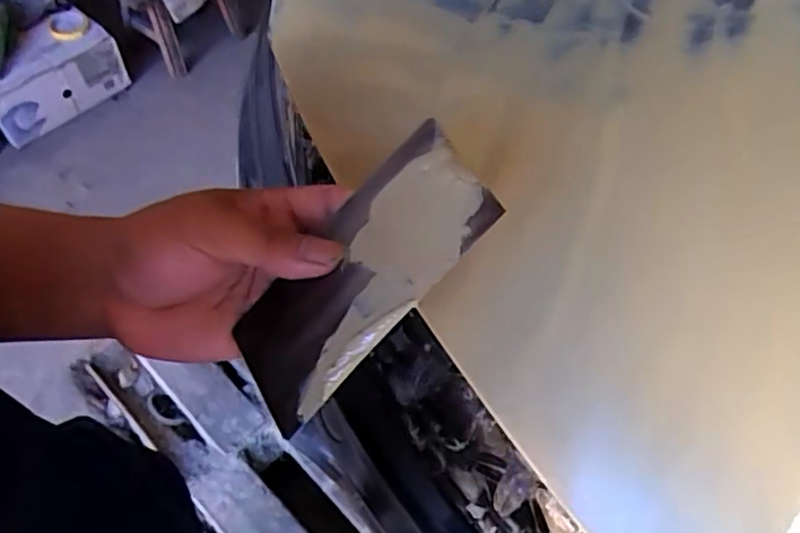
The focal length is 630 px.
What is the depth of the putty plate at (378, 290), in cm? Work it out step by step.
Endpoints: (463, 166), (258, 385)
Actual size: about 13.2 cm
Size in pixels = sqrt((463 - 258)^2 + (385 - 166)^2) = 300 px
Distance = focal length * actual size / size in pixels = 630 * 13.2 / 300 = 27.7 cm
